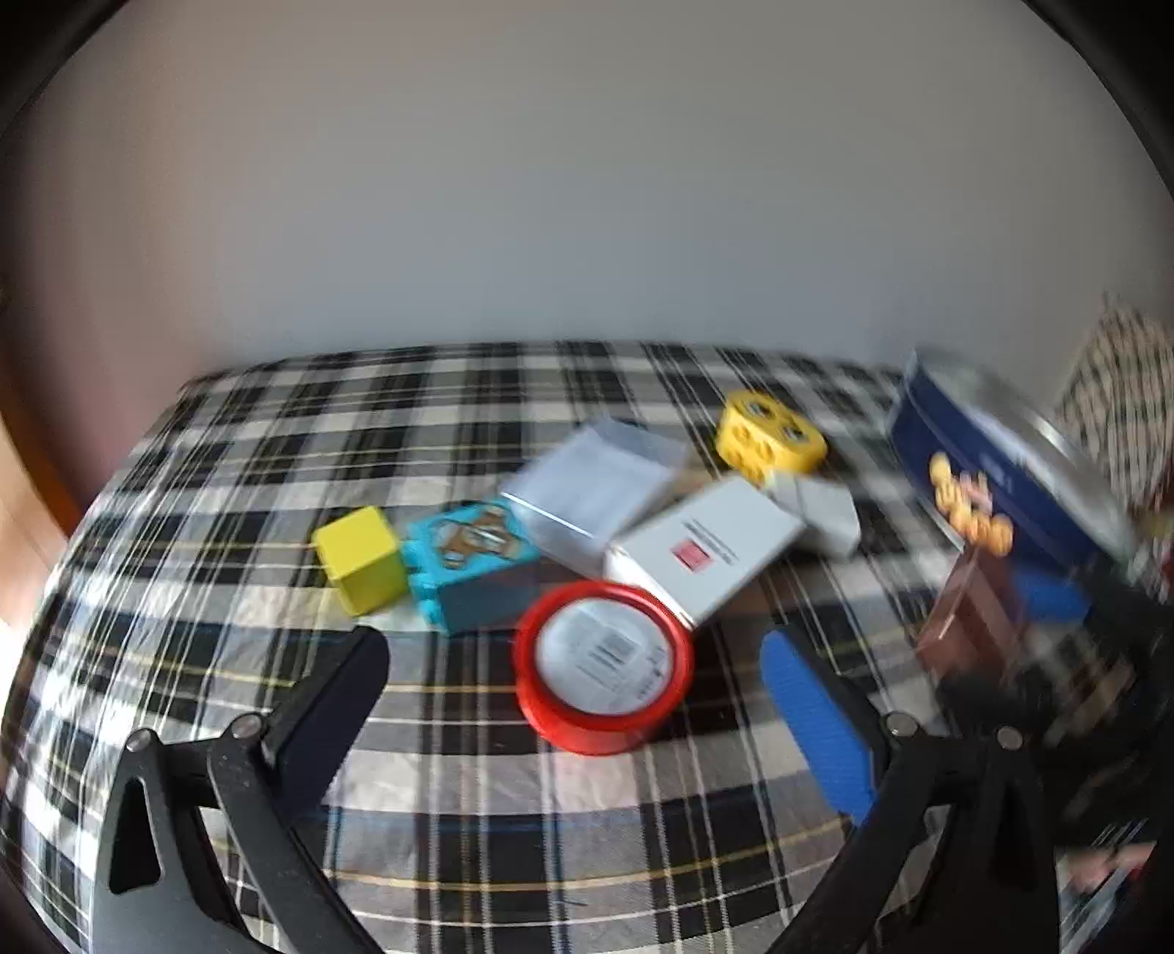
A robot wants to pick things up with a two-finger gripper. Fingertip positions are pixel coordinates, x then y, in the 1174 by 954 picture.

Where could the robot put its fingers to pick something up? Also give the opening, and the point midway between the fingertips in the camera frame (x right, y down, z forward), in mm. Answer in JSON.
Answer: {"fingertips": [[357, 658], [390, 500]], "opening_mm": 81, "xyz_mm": [-80, 27, 167]}

